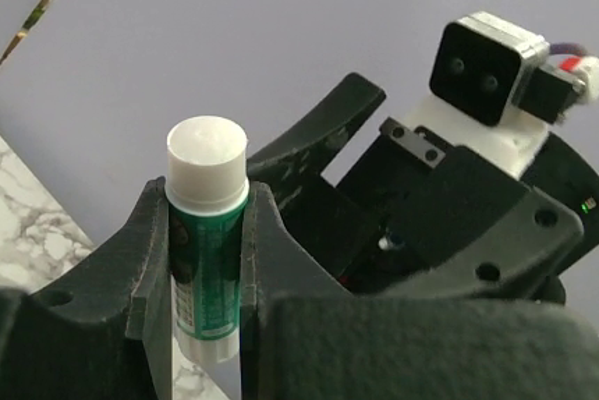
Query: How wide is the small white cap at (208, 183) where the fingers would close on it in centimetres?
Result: The true width of the small white cap at (208, 183) is 1.7 cm.
